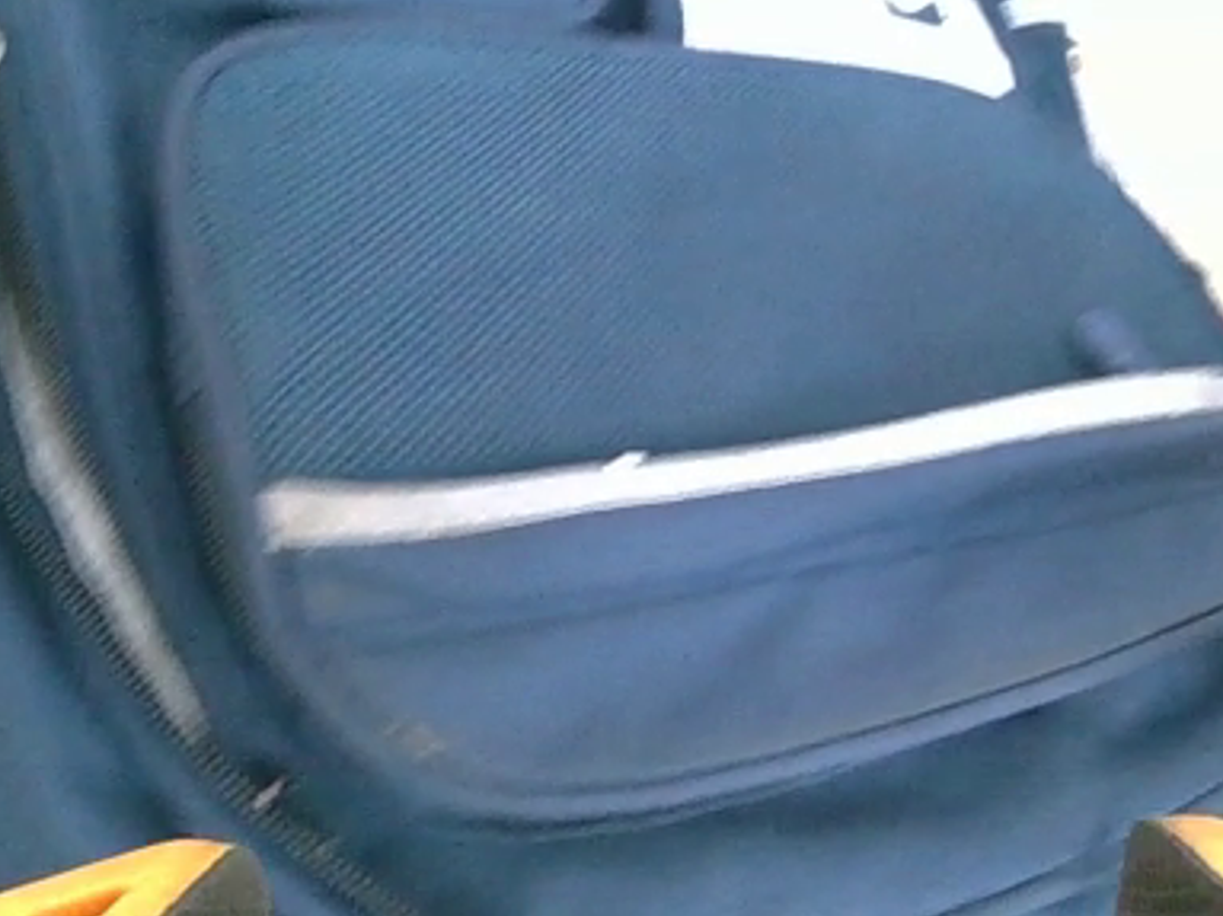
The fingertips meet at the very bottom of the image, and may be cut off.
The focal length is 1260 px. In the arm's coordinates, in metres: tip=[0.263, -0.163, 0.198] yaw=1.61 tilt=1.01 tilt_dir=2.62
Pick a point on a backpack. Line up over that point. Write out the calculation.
Backpack: at (716, 659)
Spot straight below the gripper: (158, 889)
Gap right in the image ≈ 0.065 m
Gap up in the image ≈ 0.034 m
Image right, in the arm's axes = (cos(yaw), sin(yaw)) = (cos(1.61), sin(1.61)) = (-0.039, 0.999)
Image up, in the arm's axes = (-sin(yaw), cos(yaw)) = (-0.999, -0.039)
Move = gap right × image right + gap up × image up = 0.065 × (-0.039, 0.999) + 0.034 × (-0.999, -0.039) = (-0.037, 0.064) m
New position = tip + move = (0.263, -0.163) + (-0.037, 0.064) = (0.226, -0.099) m
Length of the move = √((-0.037)² + 0.064²) = 0.074 m
Lined up already (within 0.02 m)? 0.074 ≥ 0.02, so no
